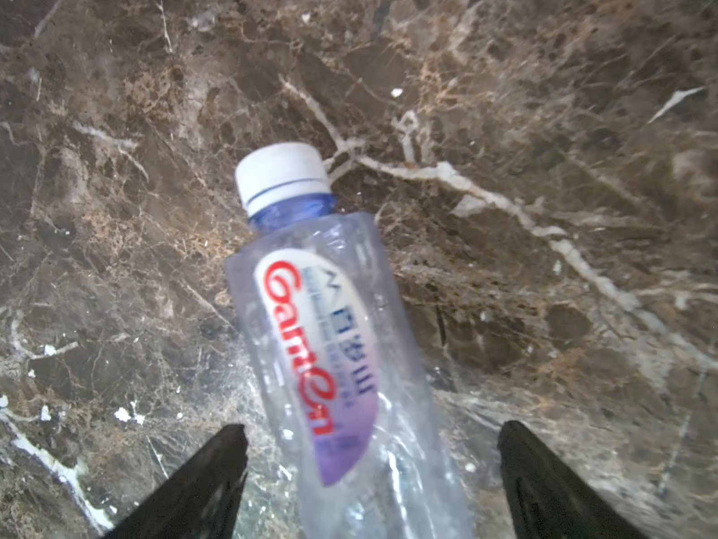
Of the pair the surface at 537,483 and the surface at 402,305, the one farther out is the surface at 402,305.
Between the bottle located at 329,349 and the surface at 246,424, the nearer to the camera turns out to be the bottle located at 329,349.
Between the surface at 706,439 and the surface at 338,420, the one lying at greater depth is the surface at 706,439.
